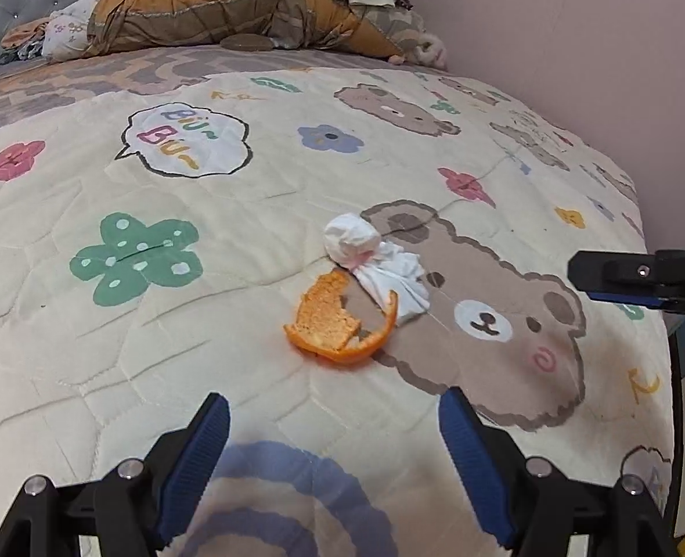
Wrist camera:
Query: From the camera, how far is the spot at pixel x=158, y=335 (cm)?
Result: Maybe 17.0cm.
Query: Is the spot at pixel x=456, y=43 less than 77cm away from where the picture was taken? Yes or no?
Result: No
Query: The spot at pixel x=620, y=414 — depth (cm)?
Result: Maybe 21.2cm.
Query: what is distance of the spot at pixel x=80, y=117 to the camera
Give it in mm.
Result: Looks like 312mm.
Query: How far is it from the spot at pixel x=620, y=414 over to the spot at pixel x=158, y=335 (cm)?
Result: I get 34.0cm.
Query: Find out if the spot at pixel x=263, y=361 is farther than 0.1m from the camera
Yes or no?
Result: Yes
